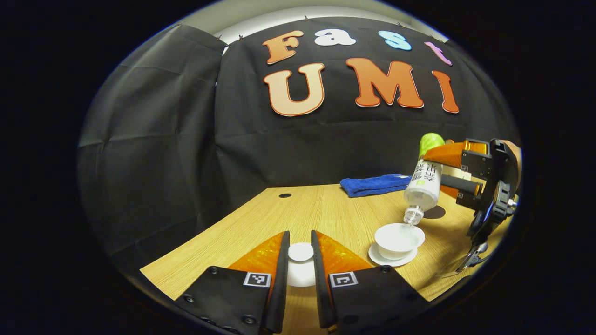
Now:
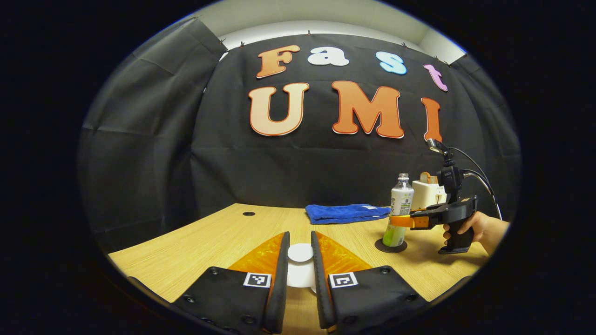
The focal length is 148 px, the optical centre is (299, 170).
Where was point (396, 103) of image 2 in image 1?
[411, 76]
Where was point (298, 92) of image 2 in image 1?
[314, 72]
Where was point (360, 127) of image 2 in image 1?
[381, 99]
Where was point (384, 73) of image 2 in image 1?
[392, 49]
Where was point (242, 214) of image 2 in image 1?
[278, 197]
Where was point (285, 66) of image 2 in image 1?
[294, 50]
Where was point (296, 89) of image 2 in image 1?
[311, 69]
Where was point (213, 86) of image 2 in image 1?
[224, 78]
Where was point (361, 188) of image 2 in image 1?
[391, 160]
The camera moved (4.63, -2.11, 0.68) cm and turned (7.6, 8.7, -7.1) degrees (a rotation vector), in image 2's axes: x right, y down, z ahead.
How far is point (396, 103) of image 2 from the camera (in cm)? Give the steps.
In image 1: (411, 76)
Lens distortion: too large to triangulate
Estimated depth ≈ 58.9 cm
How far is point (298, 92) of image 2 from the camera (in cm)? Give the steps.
In image 1: (314, 72)
Lens distortion: too large to triangulate
Estimated depth ≈ 64.7 cm
